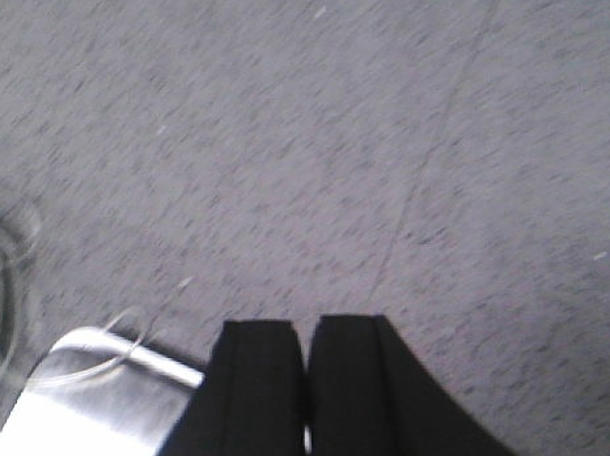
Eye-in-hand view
### Which is nearest the camera out of pixel <202, 96> and pixel <289, 273>?
Pixel <289, 273>

### Estimate depth: pixel <68, 216>.
14.5 inches

### How far is pixel <63, 26> from me, looking through this camera?
16.8 inches

### What is the distance between the camera and pixel <153, 288>?
13.5 inches

### What is the distance between the camera and pixel <534, 234>?
12.3 inches

### Please tell me the depth of pixel <238, 90> as seen from the camera.
14.9 inches

### distance from pixel <68, 216> to pixel <238, 90>?
4.8 inches

### Please give distance of pixel <534, 234> from pixel <289, 273>.
4.8 inches

